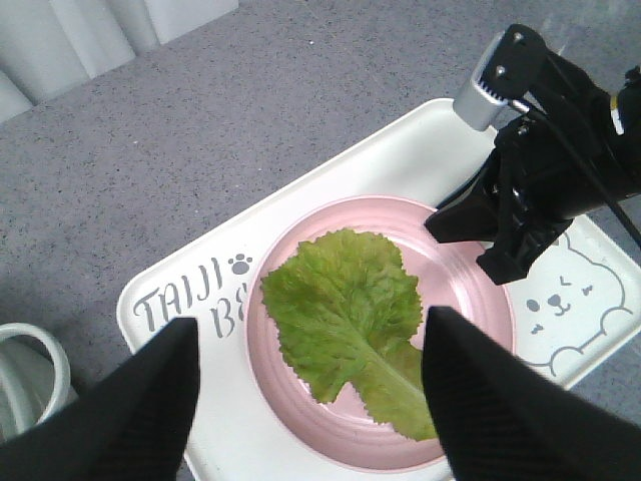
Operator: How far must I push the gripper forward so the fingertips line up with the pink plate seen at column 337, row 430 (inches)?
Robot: 7.4in
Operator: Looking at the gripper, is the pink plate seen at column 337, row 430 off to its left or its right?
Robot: right
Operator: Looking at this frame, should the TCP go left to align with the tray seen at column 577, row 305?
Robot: no
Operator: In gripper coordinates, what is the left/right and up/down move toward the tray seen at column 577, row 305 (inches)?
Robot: right by 8.7in / down by 5.6in
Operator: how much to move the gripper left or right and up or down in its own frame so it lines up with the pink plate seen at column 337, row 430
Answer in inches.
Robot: right by 0.9in / down by 8.4in
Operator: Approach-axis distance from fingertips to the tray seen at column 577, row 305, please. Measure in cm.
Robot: 24.6cm
